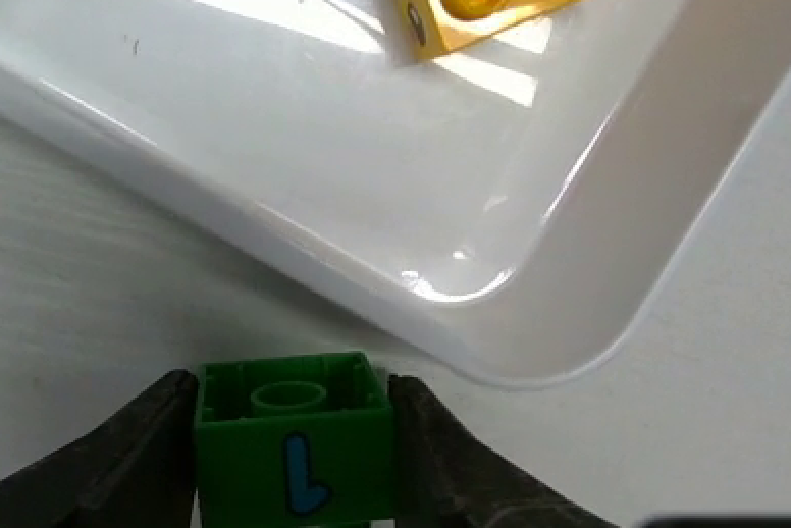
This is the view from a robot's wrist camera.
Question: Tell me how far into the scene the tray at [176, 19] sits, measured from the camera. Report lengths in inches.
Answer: Somewhere near 5in.

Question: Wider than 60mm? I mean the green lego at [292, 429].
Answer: No

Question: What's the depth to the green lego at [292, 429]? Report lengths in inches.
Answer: Estimated at 5in.

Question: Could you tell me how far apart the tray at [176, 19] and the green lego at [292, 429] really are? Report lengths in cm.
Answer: Close to 7cm.

